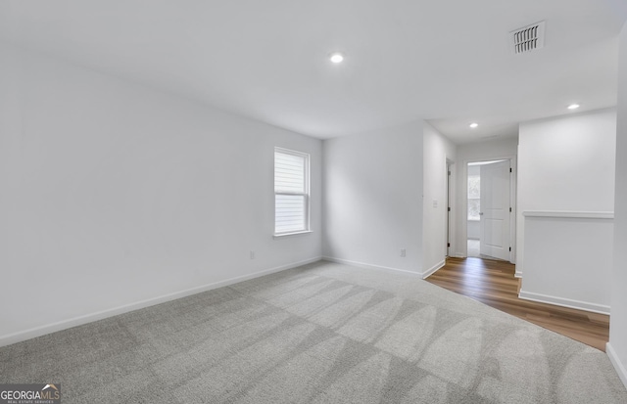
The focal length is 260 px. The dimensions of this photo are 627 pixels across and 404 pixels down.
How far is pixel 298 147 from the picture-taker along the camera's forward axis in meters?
4.86

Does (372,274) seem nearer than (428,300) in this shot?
No

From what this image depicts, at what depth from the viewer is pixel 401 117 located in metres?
3.99

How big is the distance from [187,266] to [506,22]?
393cm

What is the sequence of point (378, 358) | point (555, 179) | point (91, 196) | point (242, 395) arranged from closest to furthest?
point (242, 395) → point (378, 358) → point (91, 196) → point (555, 179)

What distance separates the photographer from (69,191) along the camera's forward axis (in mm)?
2432

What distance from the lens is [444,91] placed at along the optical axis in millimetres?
3012

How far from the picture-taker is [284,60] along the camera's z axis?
2365mm

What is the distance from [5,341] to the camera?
212cm

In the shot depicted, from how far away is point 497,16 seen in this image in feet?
5.87

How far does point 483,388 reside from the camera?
5.49 ft

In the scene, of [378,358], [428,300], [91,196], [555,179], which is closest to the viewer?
[378,358]

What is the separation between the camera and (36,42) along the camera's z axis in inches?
83.8

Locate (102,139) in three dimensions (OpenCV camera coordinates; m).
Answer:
(-2.14, -0.64, 2.62)

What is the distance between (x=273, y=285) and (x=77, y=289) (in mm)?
2132

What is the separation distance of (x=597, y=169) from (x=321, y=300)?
4.29m

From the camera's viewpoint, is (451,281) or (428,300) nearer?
(428,300)

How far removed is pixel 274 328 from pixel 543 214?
133 inches

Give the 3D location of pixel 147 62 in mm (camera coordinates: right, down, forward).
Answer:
(-1560, -1316, 2424)

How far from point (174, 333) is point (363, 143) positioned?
3.99m

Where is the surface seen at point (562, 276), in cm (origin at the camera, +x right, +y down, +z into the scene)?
(297, 89, 307)

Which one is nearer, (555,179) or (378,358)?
(378,358)

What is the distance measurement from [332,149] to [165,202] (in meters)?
3.23
